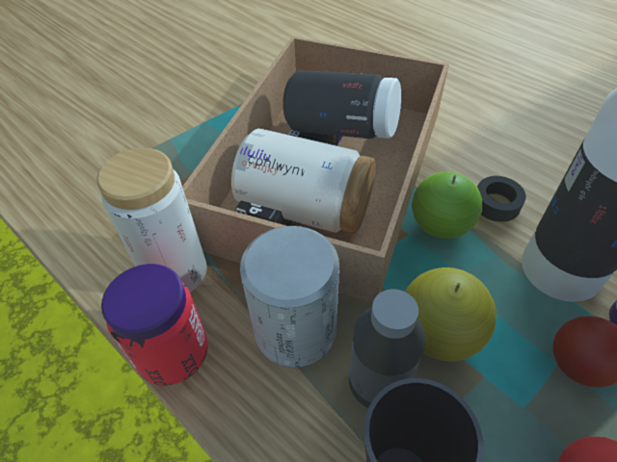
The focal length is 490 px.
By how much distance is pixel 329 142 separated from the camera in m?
0.566

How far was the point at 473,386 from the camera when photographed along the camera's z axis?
414 mm

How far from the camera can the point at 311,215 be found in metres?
0.474

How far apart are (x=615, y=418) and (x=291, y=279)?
28.6cm

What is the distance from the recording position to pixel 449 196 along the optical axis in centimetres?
46.8

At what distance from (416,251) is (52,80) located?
577 mm

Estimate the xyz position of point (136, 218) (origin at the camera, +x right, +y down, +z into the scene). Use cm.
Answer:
(-13.3, -0.9, 37.9)

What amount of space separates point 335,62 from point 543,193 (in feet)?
0.976

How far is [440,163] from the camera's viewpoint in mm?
587

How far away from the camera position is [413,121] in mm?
628

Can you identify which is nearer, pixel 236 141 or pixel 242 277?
pixel 242 277

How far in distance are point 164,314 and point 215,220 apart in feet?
0.408

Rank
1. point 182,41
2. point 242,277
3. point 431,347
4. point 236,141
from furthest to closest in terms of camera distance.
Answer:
point 182,41, point 236,141, point 431,347, point 242,277

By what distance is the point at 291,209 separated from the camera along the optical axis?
478 mm

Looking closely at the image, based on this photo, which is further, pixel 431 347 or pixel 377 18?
pixel 377 18

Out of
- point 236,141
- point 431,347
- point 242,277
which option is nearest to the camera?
point 242,277

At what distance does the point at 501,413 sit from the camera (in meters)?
0.399

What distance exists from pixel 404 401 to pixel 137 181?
0.250 m

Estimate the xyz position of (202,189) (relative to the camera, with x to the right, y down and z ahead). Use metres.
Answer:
(-0.106, -0.042, 0.494)

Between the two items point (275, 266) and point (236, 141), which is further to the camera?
point (236, 141)

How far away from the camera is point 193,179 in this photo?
47.0 centimetres

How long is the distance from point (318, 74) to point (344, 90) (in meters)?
0.040

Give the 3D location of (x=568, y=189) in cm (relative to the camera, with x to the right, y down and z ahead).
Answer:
(21.0, -3.4, 39.7)
